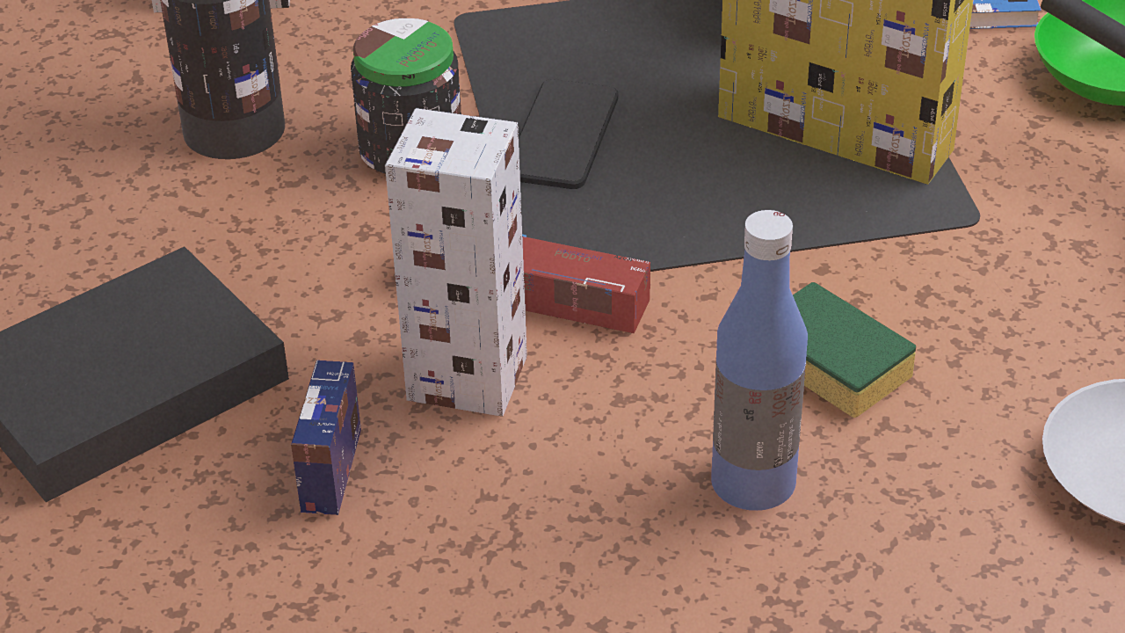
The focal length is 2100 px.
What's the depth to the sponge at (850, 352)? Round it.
around 1.5 m
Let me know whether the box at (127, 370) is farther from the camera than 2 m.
no
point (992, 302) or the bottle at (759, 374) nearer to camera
the bottle at (759, 374)
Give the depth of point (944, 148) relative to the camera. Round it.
around 1.7 m
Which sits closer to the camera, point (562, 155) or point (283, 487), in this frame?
point (283, 487)
